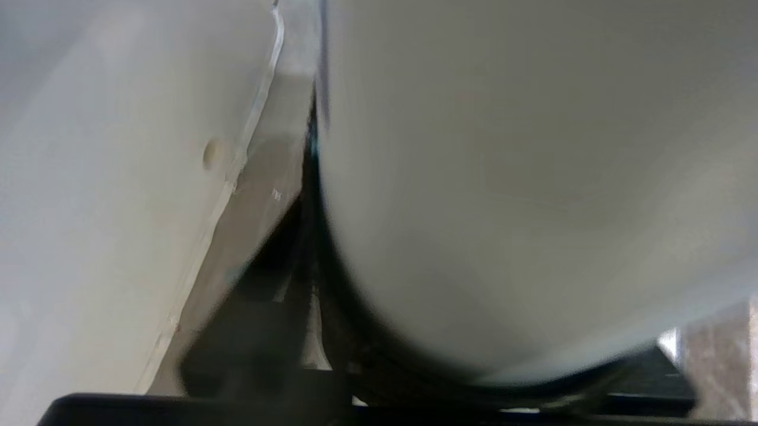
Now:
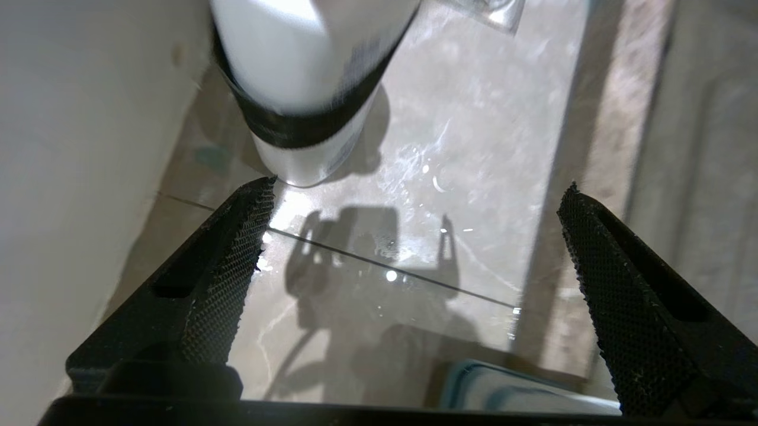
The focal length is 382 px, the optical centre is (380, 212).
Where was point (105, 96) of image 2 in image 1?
[107, 214]
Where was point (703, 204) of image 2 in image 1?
out of view
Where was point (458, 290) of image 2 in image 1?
out of view
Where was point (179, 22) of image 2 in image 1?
[214, 113]
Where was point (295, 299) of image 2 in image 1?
out of view
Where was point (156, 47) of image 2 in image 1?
[183, 144]
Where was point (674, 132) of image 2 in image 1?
out of view
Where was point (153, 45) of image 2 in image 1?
[179, 143]
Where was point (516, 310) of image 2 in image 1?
out of view
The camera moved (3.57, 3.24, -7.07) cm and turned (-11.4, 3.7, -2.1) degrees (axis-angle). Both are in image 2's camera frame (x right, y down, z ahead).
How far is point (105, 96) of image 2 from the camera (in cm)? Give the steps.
In image 1: (107, 214)
Lens distortion: small
Corrected for the turn = (107, 214) rotated by (11.4, -3.7, 2.1) degrees = (63, 124)
Parallax in x = 63 - 105 = -42 px
Pixels from centre = 63 - 380 = -317 px
Depth = (focal length * move right - pixels from centre * move ahead) / parallax = (382 * 3.57 - (-317) * (-7.07)) / (-42) = (1363.74 - 2241.19) / (-42) = -877.45 / (-42) = 20.9 cm
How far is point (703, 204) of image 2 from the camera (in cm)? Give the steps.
In image 1: out of view, so can't triangulate
Depth by eye: about 33.3 cm
